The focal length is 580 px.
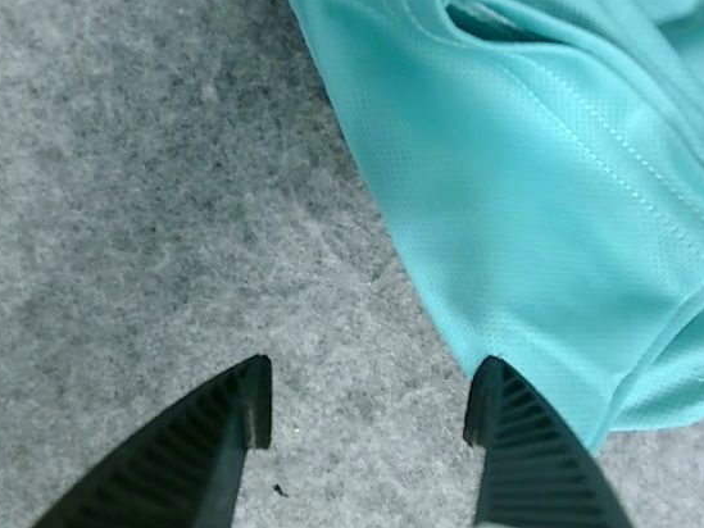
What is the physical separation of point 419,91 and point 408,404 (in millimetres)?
85

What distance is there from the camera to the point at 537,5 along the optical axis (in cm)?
14.7

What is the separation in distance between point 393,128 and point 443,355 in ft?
0.21

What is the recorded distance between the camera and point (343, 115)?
0.15 meters

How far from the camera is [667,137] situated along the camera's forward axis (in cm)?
15.1

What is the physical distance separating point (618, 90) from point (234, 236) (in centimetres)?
10.6

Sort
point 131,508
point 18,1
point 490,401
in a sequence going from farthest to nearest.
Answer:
point 18,1
point 490,401
point 131,508

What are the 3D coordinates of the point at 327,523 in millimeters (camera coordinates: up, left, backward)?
(-74, 7, -165)

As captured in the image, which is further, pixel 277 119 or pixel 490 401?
pixel 277 119

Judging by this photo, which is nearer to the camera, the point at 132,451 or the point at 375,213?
the point at 132,451

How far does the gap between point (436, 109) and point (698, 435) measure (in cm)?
12.7

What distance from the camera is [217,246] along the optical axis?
15.3 centimetres

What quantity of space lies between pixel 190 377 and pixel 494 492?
9.2 cm

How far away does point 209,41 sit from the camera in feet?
0.48

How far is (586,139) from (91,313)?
0.449ft

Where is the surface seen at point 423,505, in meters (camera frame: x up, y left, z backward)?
(-0.070, -0.021, -0.168)

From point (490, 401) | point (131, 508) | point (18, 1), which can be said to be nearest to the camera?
point (131, 508)

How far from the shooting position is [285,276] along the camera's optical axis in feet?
0.51

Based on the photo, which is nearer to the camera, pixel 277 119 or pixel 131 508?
pixel 131 508

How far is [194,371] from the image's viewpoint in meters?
0.16

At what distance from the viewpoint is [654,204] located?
153 mm

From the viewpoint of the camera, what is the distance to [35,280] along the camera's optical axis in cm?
14.8

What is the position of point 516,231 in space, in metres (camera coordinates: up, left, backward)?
(0.009, -0.043, -0.154)
